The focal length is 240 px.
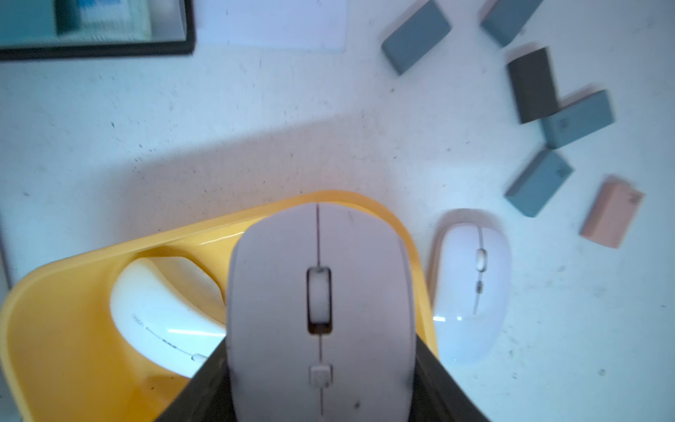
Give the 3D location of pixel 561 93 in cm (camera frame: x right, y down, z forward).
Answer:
(18.7, -8.6, 18.7)

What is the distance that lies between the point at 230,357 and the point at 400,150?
0.17 m

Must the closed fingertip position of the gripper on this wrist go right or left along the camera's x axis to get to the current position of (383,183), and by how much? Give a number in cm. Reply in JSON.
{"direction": "right", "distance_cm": 4.6}

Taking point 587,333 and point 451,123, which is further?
point 587,333

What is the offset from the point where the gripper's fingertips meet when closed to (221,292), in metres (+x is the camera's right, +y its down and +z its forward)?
(-0.090, 0.015, 0.107)

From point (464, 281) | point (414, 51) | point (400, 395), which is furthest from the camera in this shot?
point (464, 281)

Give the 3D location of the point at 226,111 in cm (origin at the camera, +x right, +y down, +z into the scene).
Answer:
(-7.9, -7.4, 18.8)

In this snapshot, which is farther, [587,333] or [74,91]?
[587,333]

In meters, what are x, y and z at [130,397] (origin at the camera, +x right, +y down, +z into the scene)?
(-0.167, 0.149, 0.201)

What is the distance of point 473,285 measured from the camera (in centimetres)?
20.2

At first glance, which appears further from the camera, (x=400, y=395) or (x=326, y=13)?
(x=326, y=13)

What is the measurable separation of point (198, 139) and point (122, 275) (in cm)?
11.1

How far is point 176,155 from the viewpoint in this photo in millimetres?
192

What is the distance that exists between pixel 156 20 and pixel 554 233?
13.49 inches

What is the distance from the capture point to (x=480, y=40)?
0.601 feet

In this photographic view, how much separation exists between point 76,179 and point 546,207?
0.39 meters

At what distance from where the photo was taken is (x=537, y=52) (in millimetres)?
176

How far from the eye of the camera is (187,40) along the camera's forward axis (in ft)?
0.59

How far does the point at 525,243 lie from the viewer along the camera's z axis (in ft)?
0.66

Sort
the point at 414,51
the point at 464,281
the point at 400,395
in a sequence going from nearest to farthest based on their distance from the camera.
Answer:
the point at 400,395, the point at 414,51, the point at 464,281

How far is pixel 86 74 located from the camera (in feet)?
0.60

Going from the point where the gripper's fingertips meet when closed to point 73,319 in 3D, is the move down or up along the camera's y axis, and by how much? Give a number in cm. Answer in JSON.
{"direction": "down", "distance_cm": 2.4}

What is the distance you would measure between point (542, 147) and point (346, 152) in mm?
159

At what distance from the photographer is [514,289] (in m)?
0.20

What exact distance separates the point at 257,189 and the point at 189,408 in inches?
5.96

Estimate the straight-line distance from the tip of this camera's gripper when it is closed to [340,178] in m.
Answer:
0.12

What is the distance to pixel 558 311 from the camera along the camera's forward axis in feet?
0.68
